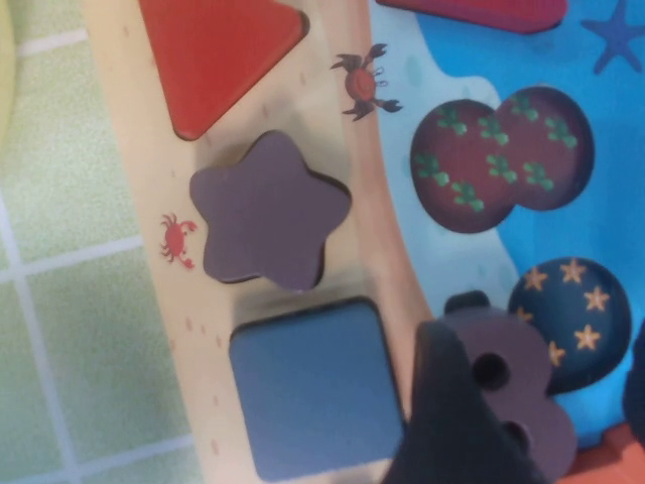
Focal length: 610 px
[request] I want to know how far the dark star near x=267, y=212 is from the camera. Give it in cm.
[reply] 12.9
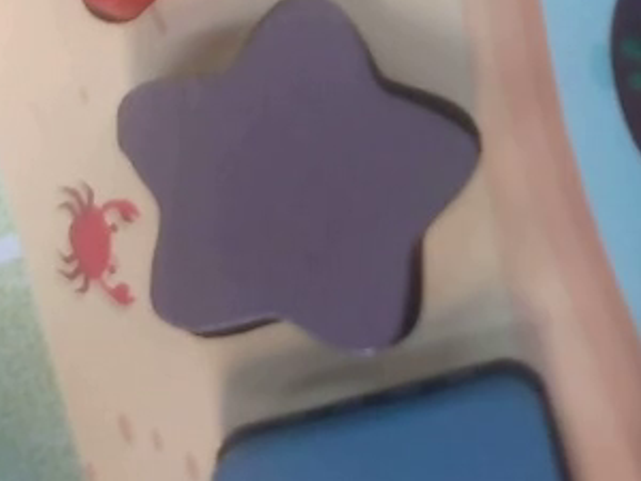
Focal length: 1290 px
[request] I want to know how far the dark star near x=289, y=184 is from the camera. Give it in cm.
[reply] 12.3
